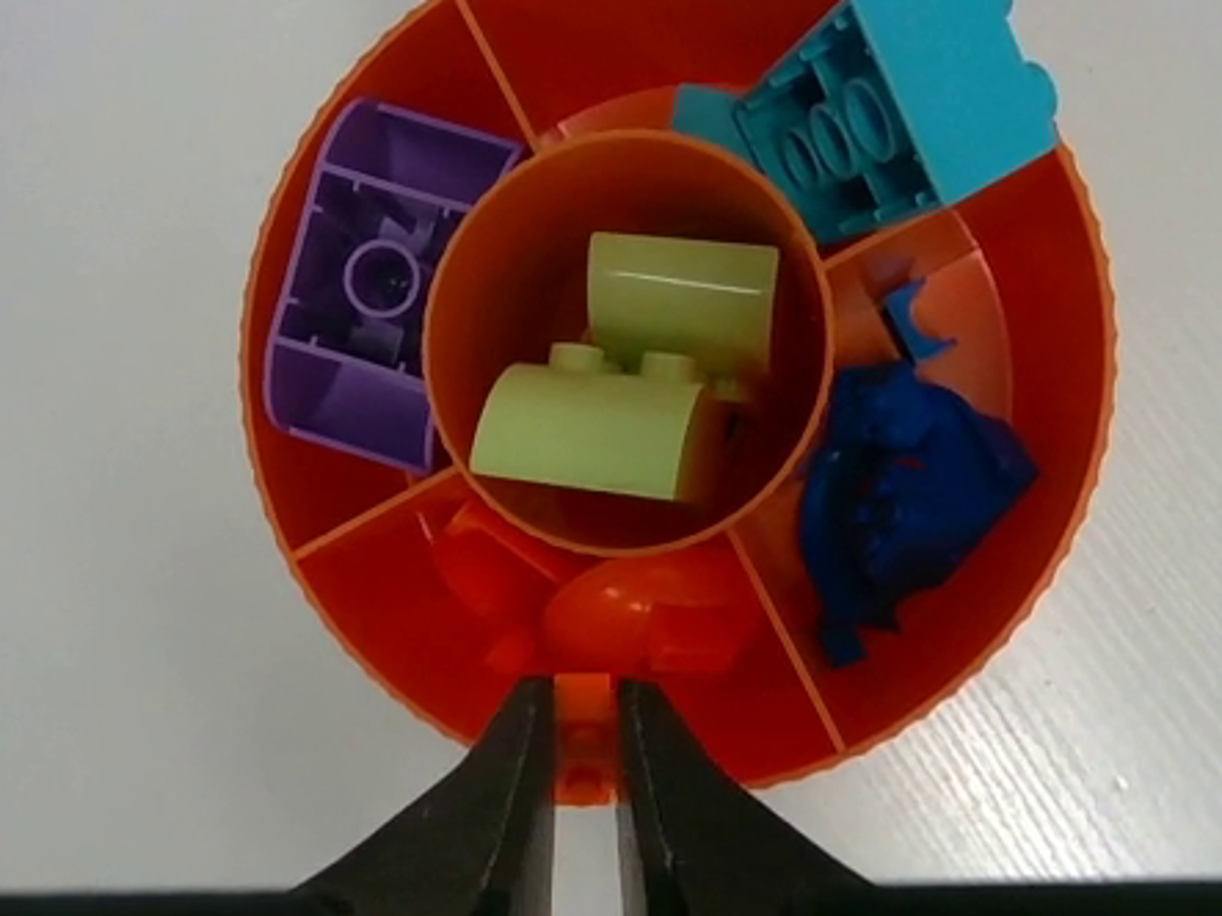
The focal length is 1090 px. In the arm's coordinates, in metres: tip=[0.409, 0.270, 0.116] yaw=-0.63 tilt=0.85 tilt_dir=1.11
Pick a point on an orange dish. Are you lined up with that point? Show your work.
Orange dish: at (641, 15)
Spot straight below the gripper: (584, 706)
Offset right in the picture ≈ 0.001 m
Offset up in the picture ≈ 0.119 m
Picture right, in the arm's axes = (cos(yaw), sin(yaw)) = (cos(-0.63), sin(-0.63)) = (0.808, -0.589)
Picture up, in the arm's axes = (-sin(yaw), cos(yaw)) = (0.589, 0.808)
Move = offset right × picture right + offset up × picture up = 0.001 × (0.808, -0.589) + 0.119 × (0.589, 0.808) = (0.071, 0.096) m
New position = tip + move = (0.409, 0.270) + (0.071, 0.096) = (0.480, 0.366) m
Distance to move = √(0.071² + 0.096²) = 0.119 m
Lined up (within 0.02 m)? 0.119 ≥ 0.02, so no
